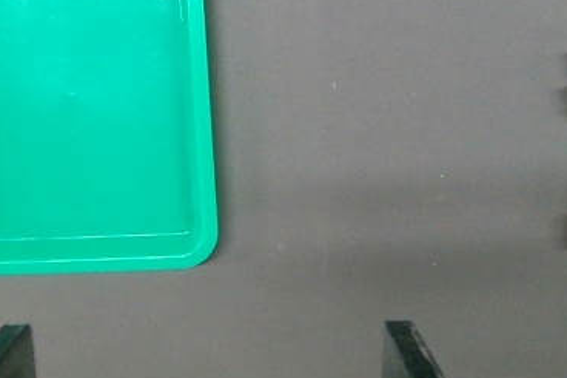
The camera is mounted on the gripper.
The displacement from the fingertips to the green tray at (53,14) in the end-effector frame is 17 centimeters left, 14 centimeters up and 39 centimeters forward.
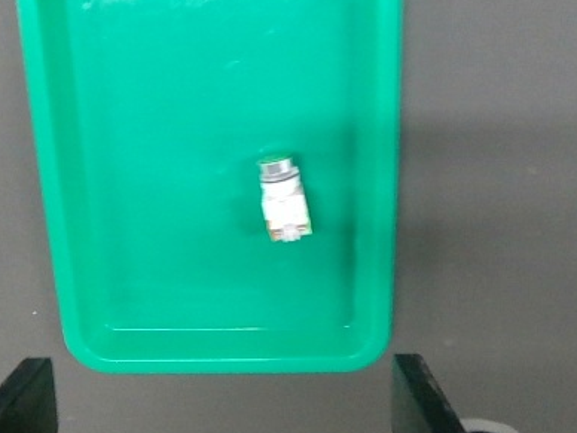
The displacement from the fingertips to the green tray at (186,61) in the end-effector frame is 5 centimeters left, 12 centimeters up and 28 centimeters forward.
